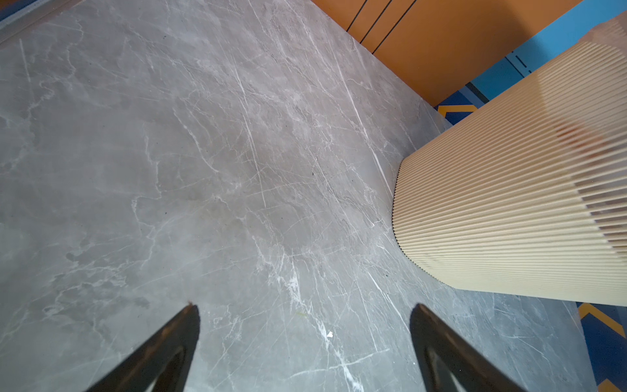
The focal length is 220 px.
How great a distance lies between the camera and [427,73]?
1.611 feet

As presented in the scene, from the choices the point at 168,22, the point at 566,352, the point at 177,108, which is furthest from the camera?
the point at 566,352

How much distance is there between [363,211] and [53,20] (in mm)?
410

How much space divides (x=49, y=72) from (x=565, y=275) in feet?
1.701

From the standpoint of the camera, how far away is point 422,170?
335 mm

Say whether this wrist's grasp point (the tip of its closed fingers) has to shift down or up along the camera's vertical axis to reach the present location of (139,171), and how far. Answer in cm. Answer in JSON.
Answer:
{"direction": "up", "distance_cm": 7.0}

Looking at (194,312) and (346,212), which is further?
(346,212)

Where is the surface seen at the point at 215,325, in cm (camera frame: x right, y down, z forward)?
(-8.6, 11.8, 20.8)

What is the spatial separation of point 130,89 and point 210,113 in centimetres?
8.1

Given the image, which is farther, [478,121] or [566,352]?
[566,352]

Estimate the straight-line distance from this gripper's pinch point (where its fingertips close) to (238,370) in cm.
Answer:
16.6

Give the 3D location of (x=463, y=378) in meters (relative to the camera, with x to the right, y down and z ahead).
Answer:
(0.047, 0.051, 0.065)

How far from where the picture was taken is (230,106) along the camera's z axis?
0.285m

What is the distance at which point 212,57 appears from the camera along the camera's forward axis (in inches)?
11.64

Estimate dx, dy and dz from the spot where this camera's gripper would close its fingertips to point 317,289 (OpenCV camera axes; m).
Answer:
(0.015, 0.059, 0.170)

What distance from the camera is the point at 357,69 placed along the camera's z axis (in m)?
0.439

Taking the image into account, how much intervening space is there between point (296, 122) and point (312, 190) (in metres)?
0.102

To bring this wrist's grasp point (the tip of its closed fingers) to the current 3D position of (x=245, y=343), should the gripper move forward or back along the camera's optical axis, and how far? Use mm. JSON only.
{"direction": "forward", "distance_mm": 121}

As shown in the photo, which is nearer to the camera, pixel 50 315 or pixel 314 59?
pixel 50 315

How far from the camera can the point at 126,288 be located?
18.8 cm

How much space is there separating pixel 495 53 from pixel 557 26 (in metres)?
0.081

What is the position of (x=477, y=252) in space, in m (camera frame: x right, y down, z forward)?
(0.192, 0.063, 0.246)

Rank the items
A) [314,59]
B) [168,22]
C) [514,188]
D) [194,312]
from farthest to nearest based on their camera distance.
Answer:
[314,59] > [168,22] > [514,188] > [194,312]

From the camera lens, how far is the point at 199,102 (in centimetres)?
26.8

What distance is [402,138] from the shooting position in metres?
0.436

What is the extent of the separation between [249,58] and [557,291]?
458 millimetres

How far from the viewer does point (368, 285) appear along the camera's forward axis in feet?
0.976
